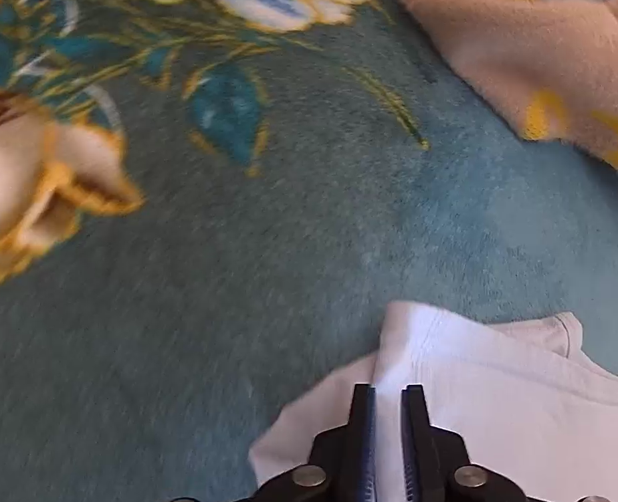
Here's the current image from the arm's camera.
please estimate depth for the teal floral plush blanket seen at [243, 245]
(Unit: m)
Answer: 0.152m
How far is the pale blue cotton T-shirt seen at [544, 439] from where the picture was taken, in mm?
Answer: 158mm
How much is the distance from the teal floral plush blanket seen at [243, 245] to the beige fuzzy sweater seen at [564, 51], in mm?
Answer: 196mm
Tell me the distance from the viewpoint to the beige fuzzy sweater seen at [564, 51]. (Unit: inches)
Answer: 6.9in
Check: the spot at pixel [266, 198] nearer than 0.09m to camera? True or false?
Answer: false
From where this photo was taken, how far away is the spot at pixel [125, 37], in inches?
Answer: 6.4in
